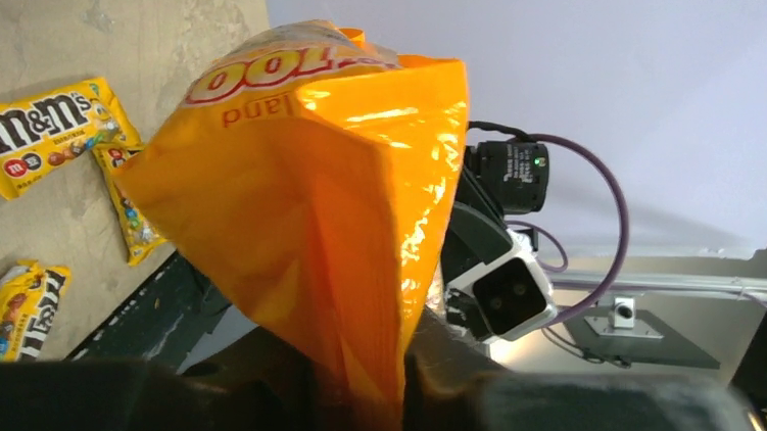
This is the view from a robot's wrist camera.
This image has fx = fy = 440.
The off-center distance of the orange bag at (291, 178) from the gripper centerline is 0.8 cm left.
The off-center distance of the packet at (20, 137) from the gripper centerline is 24.7 cm left.
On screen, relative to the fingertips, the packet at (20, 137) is higher.
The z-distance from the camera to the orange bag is 7.4 cm.
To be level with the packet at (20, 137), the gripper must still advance 15.8 cm.
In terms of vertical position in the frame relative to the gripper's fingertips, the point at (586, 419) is further down.
